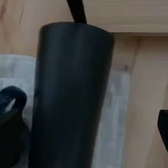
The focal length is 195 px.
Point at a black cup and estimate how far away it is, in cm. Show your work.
Location: (70, 102)
Endpoints: (34, 97), (102, 105)
Size in the image = √((102 − 34)² + (105 − 97)²) = 68 px
Real size ≈ 6.4 cm
Depth = focal length × real size ÷ size in the image = 195 × 6.4 ÷ 68 = 18.4 cm
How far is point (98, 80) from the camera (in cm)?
18.0
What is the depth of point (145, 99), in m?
0.235
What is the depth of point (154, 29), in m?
0.201
